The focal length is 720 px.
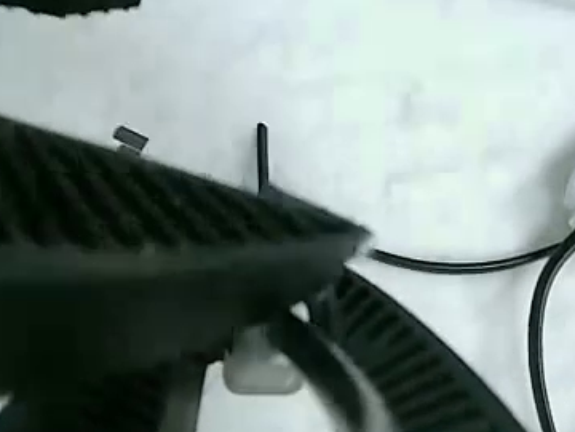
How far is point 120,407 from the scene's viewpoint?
0.094 m

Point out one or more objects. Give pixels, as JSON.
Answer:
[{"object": "white two-prong plug", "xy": [257, 368]}]

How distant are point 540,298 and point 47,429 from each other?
0.570 feet

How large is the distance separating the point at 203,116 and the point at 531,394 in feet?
0.496

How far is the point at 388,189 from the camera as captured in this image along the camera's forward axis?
25.8 cm

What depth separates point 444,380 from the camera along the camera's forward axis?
0.097 m

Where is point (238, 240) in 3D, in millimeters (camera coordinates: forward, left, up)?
(71, 5, -2)

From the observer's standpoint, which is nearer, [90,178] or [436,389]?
[90,178]

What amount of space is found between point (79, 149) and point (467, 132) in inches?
8.55

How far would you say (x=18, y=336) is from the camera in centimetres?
5.7

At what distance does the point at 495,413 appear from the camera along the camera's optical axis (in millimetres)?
91

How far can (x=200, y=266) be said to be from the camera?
0.066 meters

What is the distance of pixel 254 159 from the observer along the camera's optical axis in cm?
26.7

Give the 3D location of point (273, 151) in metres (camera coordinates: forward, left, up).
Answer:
(0.268, 0.005, 0.024)

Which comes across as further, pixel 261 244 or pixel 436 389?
pixel 436 389

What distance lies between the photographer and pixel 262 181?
26.1cm

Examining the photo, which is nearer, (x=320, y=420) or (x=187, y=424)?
(x=187, y=424)

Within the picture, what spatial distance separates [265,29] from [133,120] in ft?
0.215
